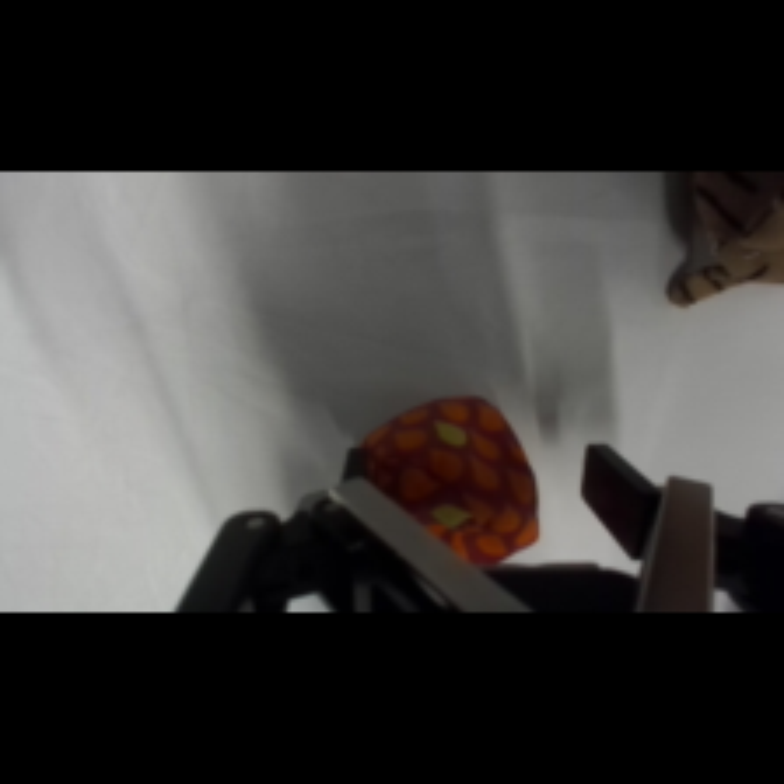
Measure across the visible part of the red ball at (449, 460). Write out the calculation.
Real size ≈ 5.9 cm
Opposite edges: (404, 415), (530, 541)
Size in the image = √((530 − 404)² + (541 − 415)²) = 178 px
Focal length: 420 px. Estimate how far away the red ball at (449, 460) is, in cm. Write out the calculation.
Depth = focal length × real size / size in the image = 420 × 5.9 / 178 = 13.9 cm
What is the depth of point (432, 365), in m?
0.174
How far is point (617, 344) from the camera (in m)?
0.174
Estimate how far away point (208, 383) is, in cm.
17.3
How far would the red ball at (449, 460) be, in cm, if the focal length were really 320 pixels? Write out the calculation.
Depth = focal length × real size / size in the image = 320 × 5.9 / 178 = 10.6 cm
